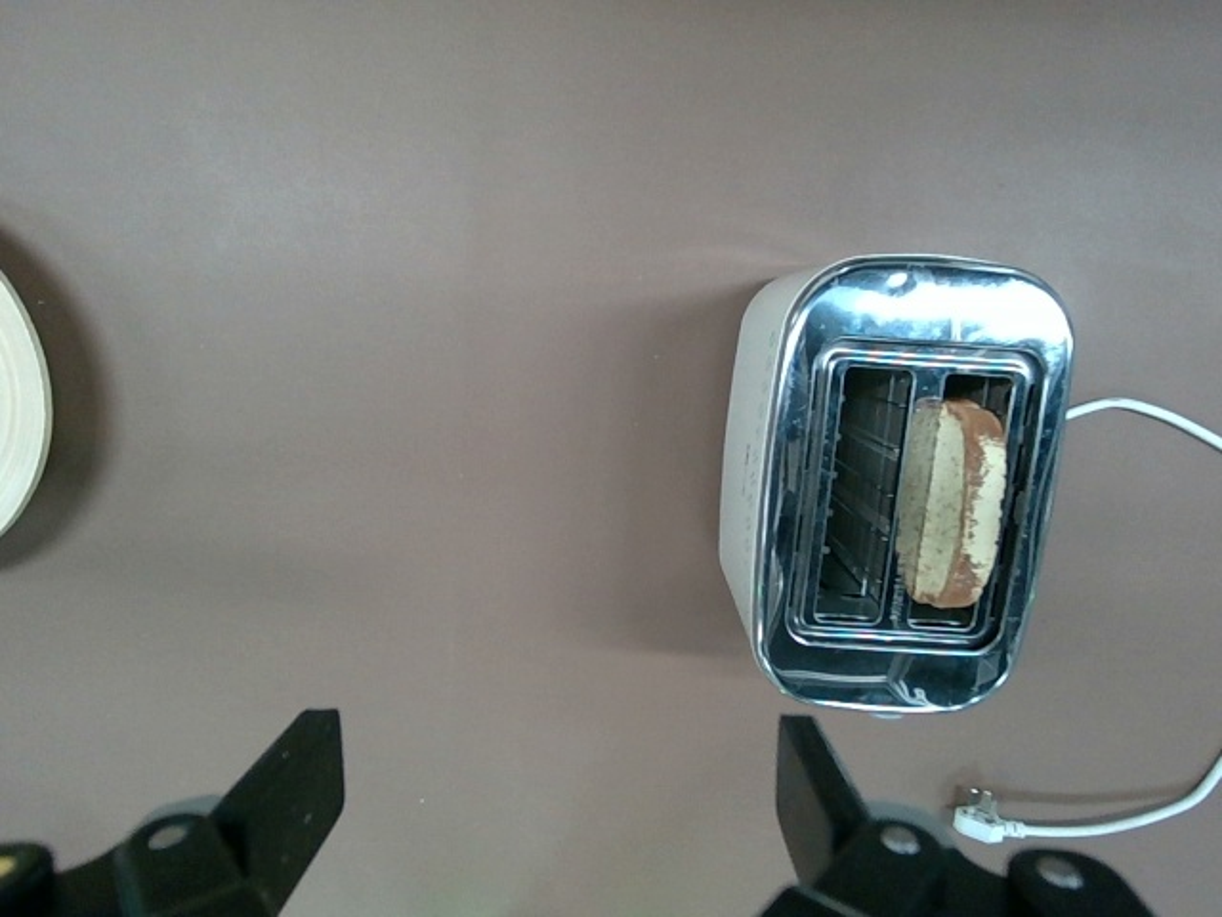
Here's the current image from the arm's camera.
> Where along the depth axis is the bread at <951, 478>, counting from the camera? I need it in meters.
About 0.379 meters from the camera.
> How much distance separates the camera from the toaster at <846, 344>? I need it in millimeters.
Somewhere near 375 millimeters.
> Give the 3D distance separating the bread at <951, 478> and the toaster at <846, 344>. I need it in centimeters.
The distance is about 8.8 centimeters.
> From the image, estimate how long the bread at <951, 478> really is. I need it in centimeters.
11.0 centimeters or so.
